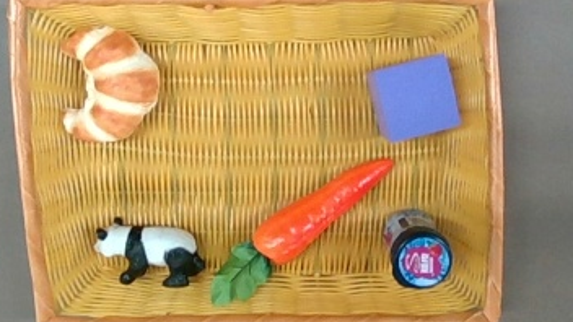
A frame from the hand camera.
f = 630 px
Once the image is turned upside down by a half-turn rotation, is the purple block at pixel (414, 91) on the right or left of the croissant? Left
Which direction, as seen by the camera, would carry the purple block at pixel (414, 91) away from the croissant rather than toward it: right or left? Right
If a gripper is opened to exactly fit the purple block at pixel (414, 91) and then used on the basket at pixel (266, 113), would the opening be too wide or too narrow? Too narrow
